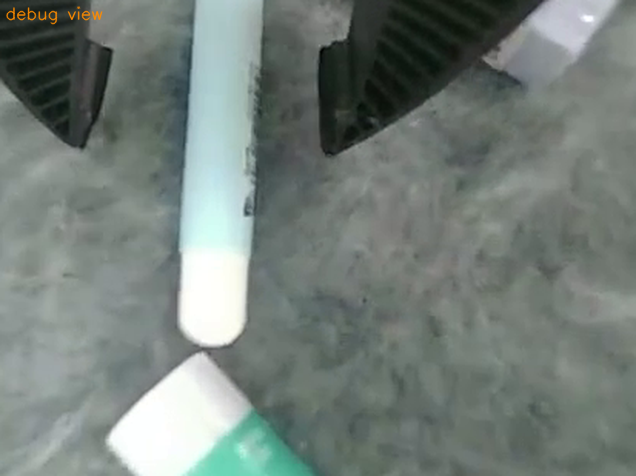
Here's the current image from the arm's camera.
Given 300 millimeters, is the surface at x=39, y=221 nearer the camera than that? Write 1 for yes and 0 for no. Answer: 1
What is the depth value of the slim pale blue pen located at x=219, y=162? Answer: approx. 115 millimeters
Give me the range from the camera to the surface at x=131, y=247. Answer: approx. 122 millimeters
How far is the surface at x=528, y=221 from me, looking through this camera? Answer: approx. 127 millimeters
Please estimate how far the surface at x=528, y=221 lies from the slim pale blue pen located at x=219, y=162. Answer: approx. 56 millimeters
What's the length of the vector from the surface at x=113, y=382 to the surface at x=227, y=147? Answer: approx. 45 millimeters
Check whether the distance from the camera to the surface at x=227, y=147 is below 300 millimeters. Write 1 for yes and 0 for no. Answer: 1
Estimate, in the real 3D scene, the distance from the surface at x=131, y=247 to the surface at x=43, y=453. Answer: approx. 38 millimeters
